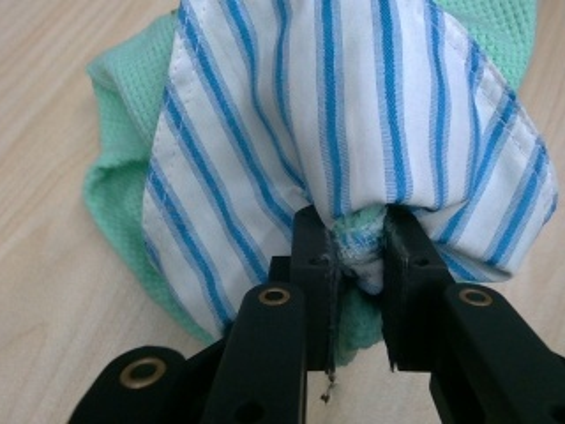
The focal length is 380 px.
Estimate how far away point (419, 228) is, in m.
0.090
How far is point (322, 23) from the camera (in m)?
0.085
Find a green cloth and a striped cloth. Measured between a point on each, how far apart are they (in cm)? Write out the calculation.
Green cloth: pixel (126, 71), depth ≈ 12.2 cm
Striped cloth: pixel (341, 108), depth ≈ 8.5 cm
Offset across the image ≈ 7.0 cm
Depth offset = 12.2 - 8.5 = 3.7 cm
Total distance = √(offset across the image² + depth offset²) = √(7.0² + 3.7²) = 7.9 cm
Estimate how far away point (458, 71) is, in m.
0.090
